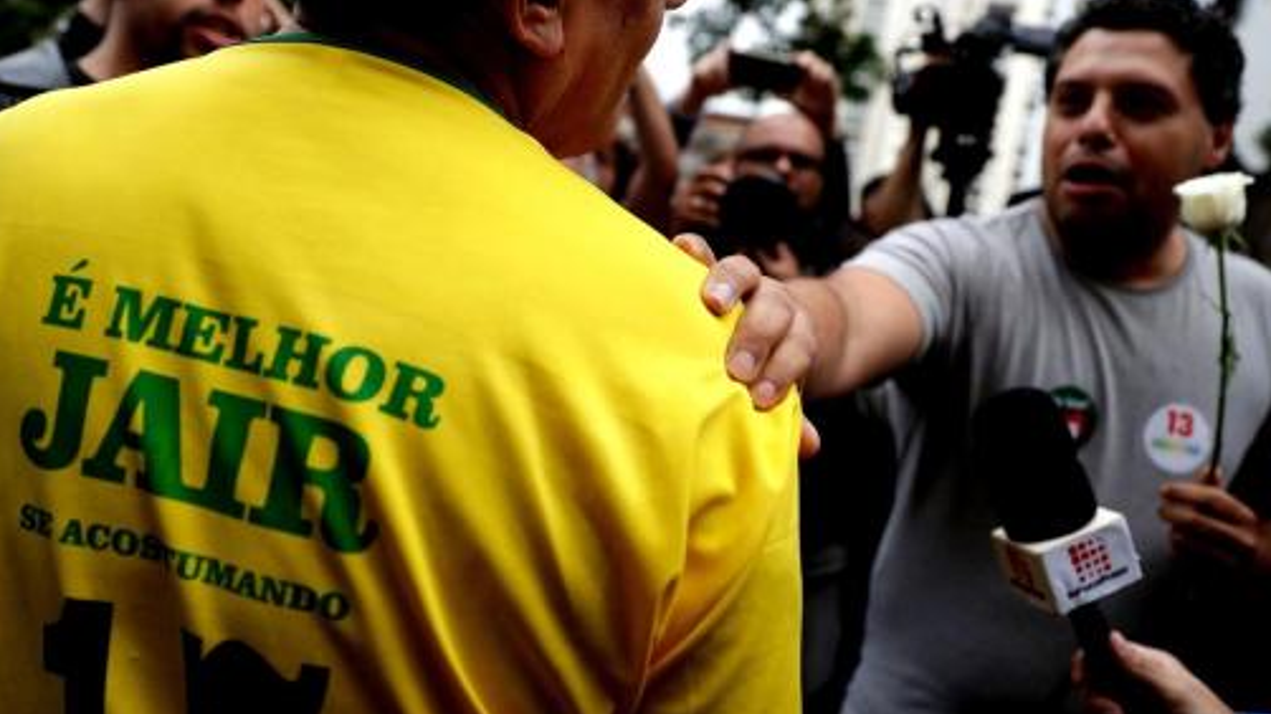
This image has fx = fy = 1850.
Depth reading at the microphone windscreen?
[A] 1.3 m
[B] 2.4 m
A
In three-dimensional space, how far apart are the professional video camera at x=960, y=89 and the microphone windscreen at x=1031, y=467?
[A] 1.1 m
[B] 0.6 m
A
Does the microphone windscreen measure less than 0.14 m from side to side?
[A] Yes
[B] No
A
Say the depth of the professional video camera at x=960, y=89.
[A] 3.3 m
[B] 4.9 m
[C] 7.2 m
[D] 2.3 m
D
